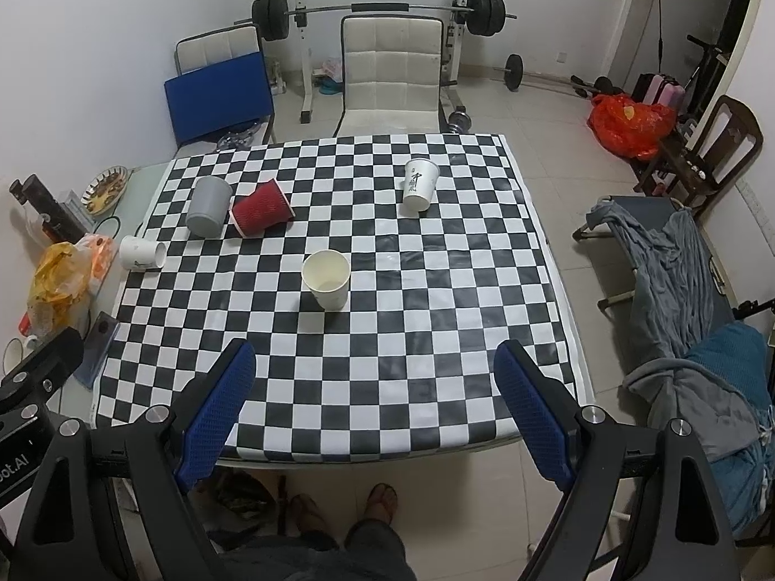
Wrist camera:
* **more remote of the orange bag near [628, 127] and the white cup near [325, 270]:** orange bag
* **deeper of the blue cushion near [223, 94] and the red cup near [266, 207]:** blue cushion
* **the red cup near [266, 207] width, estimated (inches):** 2.9
